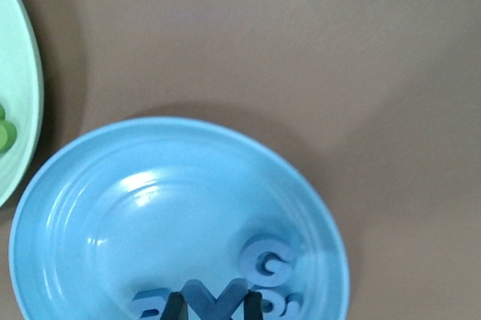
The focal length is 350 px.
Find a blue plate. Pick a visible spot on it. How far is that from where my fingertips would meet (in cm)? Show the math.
Where the fingertips would meet: pixel (214, 309), depth ≈ 16.4 cm
Blue plate: pixel (148, 203), depth ≈ 21.4 cm
Ahead = object depth − fingertip depth = 21.4 − 16.4 = 5.0 cm
Right of the fingertips ≈ -4.4 cm
Down from the fingertips ≈ -4.7 cm
Total distance = √(ahead² + right² + down²) = √(5.0² + (-4.4)² + (-4.7)²) = 8.2 cm
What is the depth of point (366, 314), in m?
0.226
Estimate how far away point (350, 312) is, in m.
0.227
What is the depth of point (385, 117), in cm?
19.0
